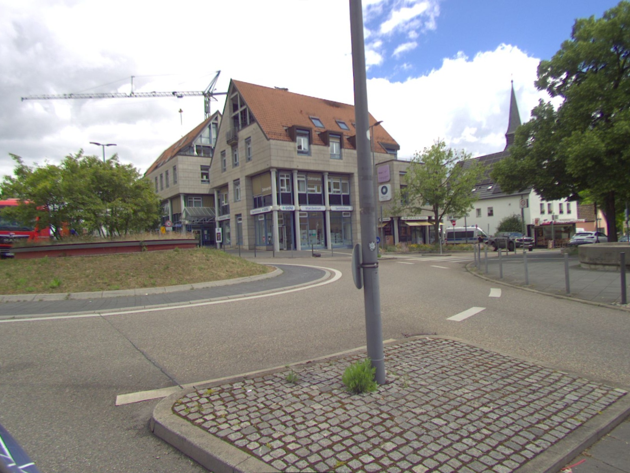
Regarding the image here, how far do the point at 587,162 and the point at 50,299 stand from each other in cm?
2076

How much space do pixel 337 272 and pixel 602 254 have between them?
29.4 ft

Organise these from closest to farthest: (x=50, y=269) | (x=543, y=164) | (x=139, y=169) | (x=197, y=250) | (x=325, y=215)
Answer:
(x=50, y=269) → (x=197, y=250) → (x=139, y=169) → (x=543, y=164) → (x=325, y=215)

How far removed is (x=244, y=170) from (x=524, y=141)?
76.6ft

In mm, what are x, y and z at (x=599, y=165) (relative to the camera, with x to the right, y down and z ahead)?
(13995, -3408, 19683)

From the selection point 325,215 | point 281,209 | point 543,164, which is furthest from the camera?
point 325,215

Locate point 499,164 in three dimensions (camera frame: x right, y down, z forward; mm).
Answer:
(10416, -3984, 22476)

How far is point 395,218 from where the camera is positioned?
39183 mm

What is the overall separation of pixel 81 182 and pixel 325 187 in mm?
24916

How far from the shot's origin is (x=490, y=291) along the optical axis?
9.87 metres

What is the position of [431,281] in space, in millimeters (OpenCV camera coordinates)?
(3649, 1363, 12377)

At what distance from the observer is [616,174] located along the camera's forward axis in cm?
1820

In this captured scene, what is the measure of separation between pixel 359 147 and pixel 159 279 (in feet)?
31.0

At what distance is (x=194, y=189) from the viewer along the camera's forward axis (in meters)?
46.7

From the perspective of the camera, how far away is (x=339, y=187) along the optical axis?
4122 centimetres

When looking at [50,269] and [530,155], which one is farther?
[530,155]

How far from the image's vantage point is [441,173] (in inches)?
1428

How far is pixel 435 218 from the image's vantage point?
139 ft

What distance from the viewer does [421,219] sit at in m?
41.2

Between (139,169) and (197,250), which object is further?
(139,169)

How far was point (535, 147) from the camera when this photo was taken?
21.0 metres

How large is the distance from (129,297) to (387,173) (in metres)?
32.6

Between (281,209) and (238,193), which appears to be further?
(238,193)
